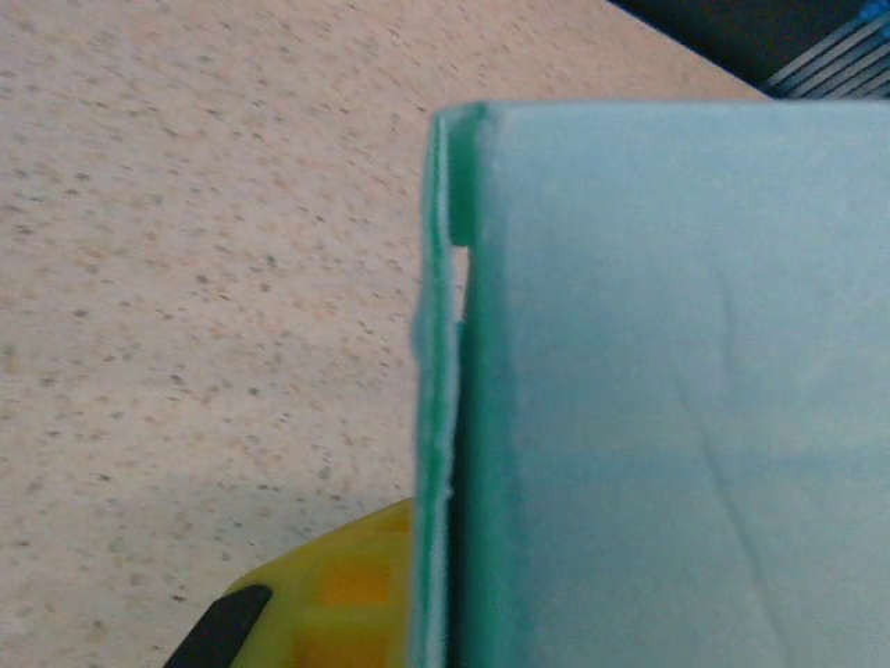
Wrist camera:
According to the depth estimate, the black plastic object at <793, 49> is 0.483 m from the camera.
